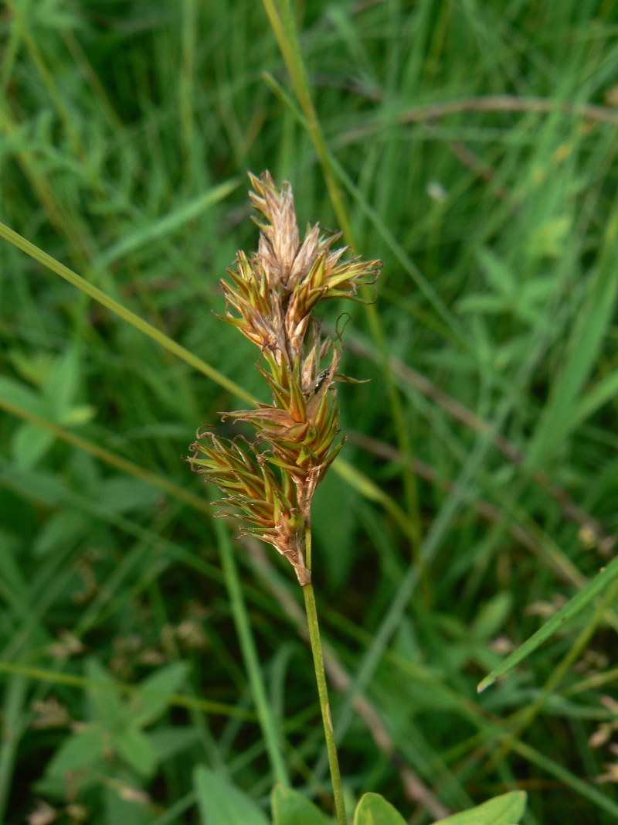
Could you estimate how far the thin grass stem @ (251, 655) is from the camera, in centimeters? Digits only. 11.7
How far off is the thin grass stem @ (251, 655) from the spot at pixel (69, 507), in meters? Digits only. 0.040
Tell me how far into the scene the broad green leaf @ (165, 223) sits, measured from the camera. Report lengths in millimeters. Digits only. 131
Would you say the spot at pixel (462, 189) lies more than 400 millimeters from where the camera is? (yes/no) no
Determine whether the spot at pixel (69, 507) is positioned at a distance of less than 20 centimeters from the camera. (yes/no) yes
